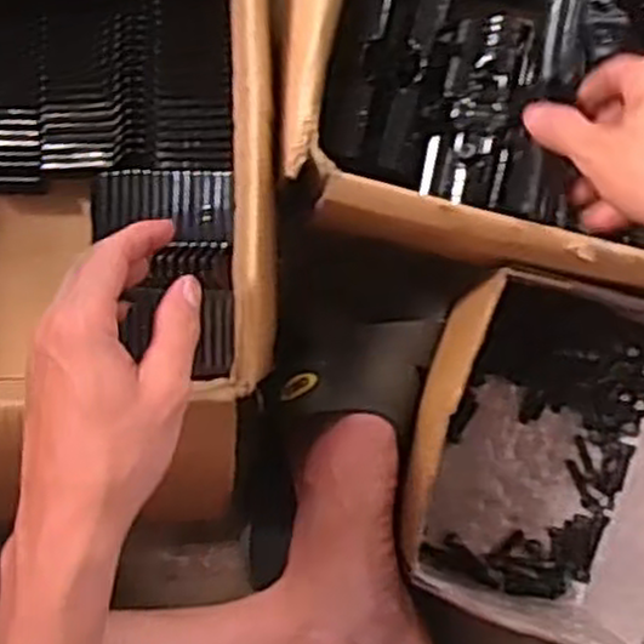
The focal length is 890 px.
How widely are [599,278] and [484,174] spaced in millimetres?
94

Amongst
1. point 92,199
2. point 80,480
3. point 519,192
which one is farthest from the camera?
point 92,199

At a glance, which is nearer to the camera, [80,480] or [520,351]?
[80,480]

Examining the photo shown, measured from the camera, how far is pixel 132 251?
1.347 ft

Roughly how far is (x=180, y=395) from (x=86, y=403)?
0.141 feet

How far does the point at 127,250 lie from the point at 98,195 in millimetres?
196

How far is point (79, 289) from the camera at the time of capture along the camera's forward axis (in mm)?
381

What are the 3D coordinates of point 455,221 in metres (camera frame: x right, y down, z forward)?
(0.071, -0.056, 0.503)

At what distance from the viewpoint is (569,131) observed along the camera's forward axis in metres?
0.485

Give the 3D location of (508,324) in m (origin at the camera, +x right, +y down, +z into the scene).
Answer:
(0.119, -0.001, 0.619)

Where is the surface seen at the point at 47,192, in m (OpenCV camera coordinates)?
(-0.192, -0.091, 0.600)

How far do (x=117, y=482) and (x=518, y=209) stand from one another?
0.292 m

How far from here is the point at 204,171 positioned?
1.952 feet

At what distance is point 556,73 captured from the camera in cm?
52.5

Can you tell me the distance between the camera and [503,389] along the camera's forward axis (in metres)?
0.636

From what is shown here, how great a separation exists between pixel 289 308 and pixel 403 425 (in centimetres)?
10.0

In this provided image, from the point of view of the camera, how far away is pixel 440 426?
0.545 metres

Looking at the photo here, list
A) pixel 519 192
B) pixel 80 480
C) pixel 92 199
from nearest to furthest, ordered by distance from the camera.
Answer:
pixel 80 480, pixel 519 192, pixel 92 199

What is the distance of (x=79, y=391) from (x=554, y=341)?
0.357m

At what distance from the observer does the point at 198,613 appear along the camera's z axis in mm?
479

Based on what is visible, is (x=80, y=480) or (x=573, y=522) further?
(x=573, y=522)

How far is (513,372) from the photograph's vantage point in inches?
24.83
